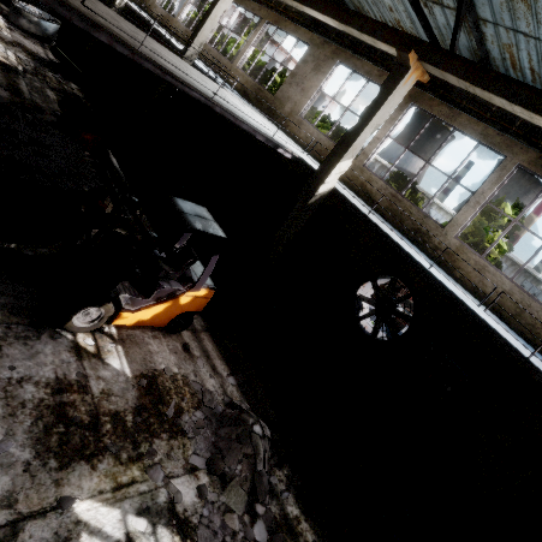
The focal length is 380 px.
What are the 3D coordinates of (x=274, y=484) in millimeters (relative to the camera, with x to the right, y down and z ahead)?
(116, 3470, 6835)

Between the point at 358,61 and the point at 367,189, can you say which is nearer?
the point at 367,189

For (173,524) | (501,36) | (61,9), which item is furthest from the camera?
(501,36)

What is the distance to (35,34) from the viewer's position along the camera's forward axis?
19.2m

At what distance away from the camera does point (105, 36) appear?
6950 millimetres

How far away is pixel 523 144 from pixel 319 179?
223 inches

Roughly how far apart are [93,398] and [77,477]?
115 cm

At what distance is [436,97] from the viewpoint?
11.1 metres

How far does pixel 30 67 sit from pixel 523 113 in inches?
695

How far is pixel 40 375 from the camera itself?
19.5 feet

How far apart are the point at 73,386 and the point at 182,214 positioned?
3.03 meters

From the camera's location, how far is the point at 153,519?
211 inches

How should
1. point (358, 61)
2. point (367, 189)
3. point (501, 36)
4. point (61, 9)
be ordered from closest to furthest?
point (61, 9) < point (501, 36) < point (367, 189) < point (358, 61)

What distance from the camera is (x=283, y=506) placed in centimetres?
662

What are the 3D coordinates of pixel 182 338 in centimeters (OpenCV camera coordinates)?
(-176, 131, 834)

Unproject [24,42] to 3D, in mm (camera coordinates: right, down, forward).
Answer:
(-11085, -10464, 17771)

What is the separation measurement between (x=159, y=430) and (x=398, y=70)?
9.17 meters

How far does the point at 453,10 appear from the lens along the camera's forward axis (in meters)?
8.84

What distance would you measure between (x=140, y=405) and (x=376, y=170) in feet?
202

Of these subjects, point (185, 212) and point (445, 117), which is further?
point (445, 117)

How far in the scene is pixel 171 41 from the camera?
17621mm

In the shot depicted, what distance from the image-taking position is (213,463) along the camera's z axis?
6363 millimetres

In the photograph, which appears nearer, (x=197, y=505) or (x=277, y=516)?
(x=197, y=505)
